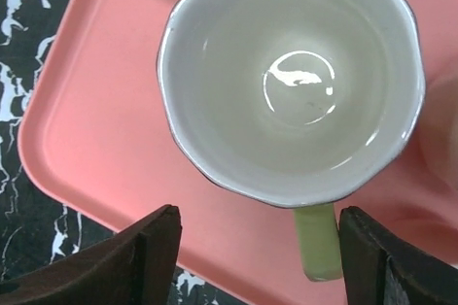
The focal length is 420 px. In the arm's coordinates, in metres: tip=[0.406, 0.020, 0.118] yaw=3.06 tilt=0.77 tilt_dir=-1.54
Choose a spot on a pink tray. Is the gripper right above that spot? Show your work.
Pink tray: at (104, 160)
Spot straight below the gripper: (282, 175)
Offset right in the picture ≈ -0.109 m
Offset up in the picture ≈ 0.008 m
Picture right, in the arm's axes = (cos(yaw), sin(yaw)) = (cos(3.06), sin(3.06)) = (-0.997, 0.082)
Picture up, in the arm's axes = (-sin(yaw), cos(yaw)) = (-0.082, -0.997)
Move = offset right × picture right + offset up × picture up = -0.109 × (-0.997, 0.082) + 0.008 × (-0.082, -0.997) = (0.108, -0.017) m
Goal = tip + move = (0.406, 0.020) + (0.108, -0.017) = (0.514, 0.003) m
Distance to move = √(0.108² + (-0.017)²) = 0.109 m
Lined up (within 0.02 m)? 0.109 ≥ 0.02, so no
